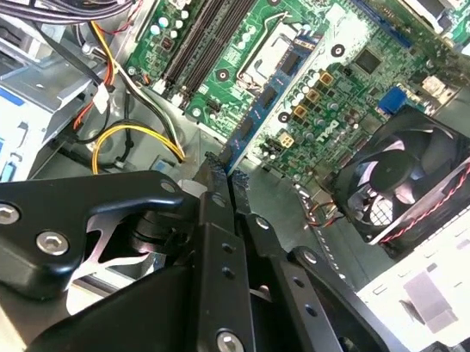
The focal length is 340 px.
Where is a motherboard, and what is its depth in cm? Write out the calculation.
Location: (365, 58)
Endpoints: (155, 91), (455, 91)
Size in the image = 455 - 155 = 300 px
Physical size ≈ 26.3 cm
Distance = focal length · physical size / size in the image = 340 · 26.3 / 300 = 29.8 cm
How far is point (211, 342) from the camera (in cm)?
6.2
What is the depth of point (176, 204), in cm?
11.1
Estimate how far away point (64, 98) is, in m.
0.208
